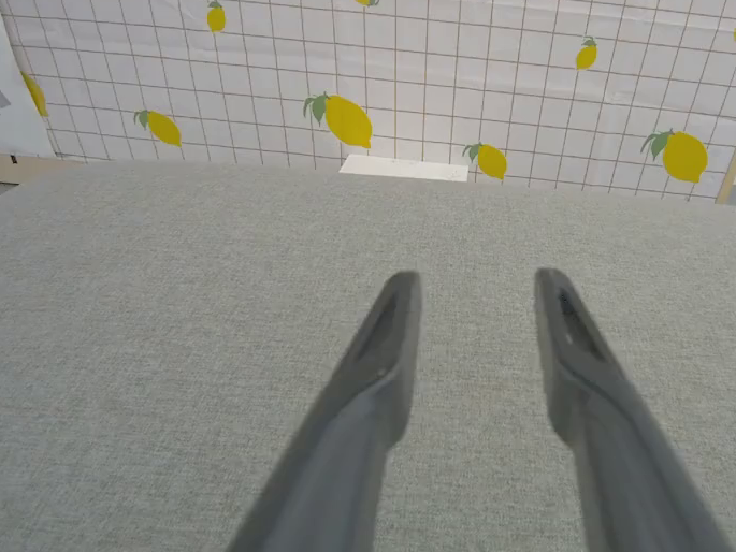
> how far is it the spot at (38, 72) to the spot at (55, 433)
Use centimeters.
approximately 95.4 cm
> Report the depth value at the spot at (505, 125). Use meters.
approximately 0.849 m
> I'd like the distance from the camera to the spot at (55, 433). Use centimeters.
approximately 23.7 cm
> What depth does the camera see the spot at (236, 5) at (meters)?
approximately 0.828 m
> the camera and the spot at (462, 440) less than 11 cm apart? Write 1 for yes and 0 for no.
0
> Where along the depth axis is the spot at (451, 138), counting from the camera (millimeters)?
approximately 882 mm
